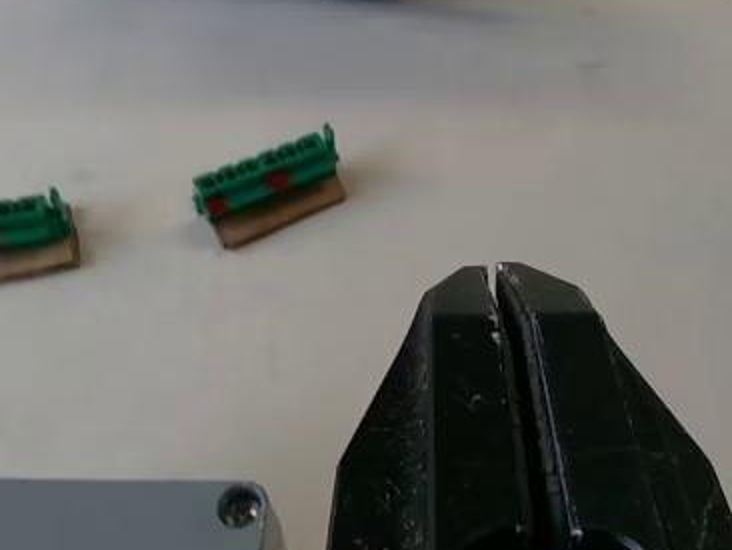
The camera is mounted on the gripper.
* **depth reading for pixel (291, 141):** 27.5cm
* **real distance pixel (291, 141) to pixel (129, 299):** 7.9cm
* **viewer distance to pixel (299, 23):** 31.3cm
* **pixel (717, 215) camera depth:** 25.5cm
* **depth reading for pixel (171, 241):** 25.0cm
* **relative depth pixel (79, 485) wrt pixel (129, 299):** -9.0cm
